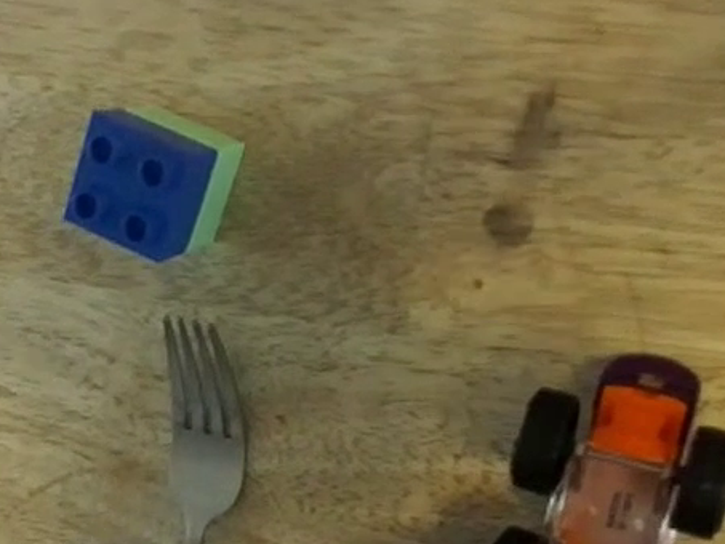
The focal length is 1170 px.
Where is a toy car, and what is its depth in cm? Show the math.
Pixel: (636, 480)
Edge pixels: (512, 455), (720, 524)
Apparent size = √((720 - 512)² + (524 - 455)²) = 219 px
Actual size ≈ 5.2 cm
Distance from the camera = focal length × actual size / apparent size = 1170 × 5.2 / 219 = 27.8 cm
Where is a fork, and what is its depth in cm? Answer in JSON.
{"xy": [208, 424], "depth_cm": 38.0}
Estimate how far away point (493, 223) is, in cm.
32.8
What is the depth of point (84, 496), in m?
0.41
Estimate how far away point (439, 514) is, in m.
0.36
